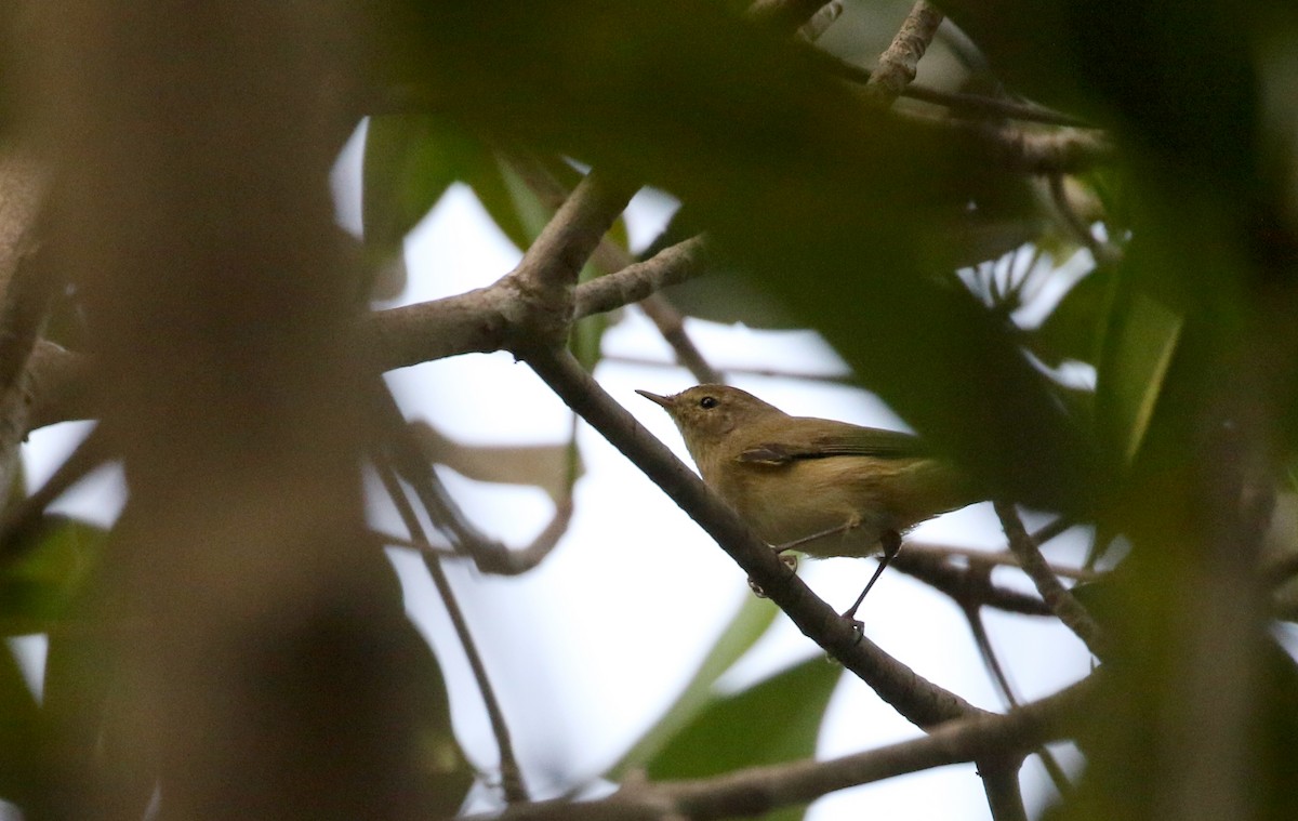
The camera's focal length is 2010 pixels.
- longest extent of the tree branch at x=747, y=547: 13 centimeters
